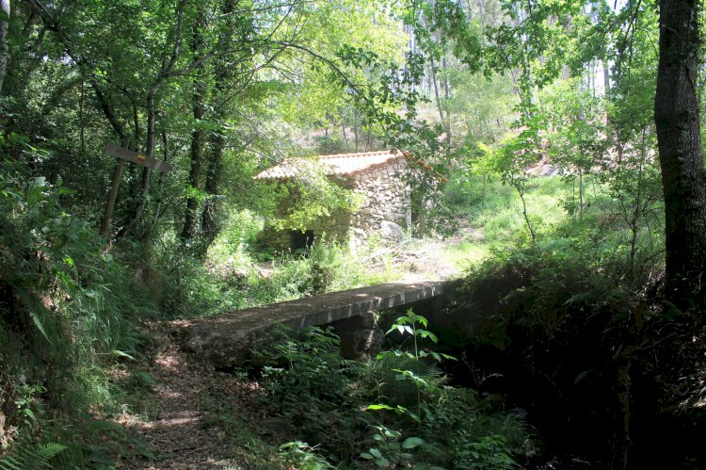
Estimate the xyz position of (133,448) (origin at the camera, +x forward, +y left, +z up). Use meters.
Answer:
(3.25, 1.41, -1.37)

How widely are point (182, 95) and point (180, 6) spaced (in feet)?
4.88

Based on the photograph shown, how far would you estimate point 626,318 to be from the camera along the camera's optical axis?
18.8ft

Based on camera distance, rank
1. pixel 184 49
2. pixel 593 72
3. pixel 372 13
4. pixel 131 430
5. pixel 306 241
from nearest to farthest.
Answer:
pixel 131 430 → pixel 184 49 → pixel 372 13 → pixel 306 241 → pixel 593 72

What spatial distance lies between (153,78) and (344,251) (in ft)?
25.6

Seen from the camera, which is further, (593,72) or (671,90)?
(593,72)

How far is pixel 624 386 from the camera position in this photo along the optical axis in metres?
5.17

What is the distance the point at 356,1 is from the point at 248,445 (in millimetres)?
9956

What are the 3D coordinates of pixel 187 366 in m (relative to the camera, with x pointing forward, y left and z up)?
(5.02, 1.63, -1.30)

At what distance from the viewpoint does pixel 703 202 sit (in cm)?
526

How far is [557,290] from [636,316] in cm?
160

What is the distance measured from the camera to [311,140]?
109ft

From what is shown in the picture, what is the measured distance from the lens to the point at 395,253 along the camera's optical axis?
13781mm

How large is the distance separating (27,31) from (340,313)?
5512 mm

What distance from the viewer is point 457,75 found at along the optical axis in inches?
937

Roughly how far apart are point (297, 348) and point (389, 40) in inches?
355

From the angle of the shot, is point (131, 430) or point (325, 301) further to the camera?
point (325, 301)

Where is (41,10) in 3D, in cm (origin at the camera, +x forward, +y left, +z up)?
(505, 310, 223)

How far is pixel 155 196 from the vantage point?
7180 millimetres

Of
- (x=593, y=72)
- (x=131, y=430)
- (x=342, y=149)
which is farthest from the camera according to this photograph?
(x=342, y=149)

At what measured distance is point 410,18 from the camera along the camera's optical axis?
21.7 ft

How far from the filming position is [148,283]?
21.4 ft

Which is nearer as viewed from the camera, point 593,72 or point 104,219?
point 104,219
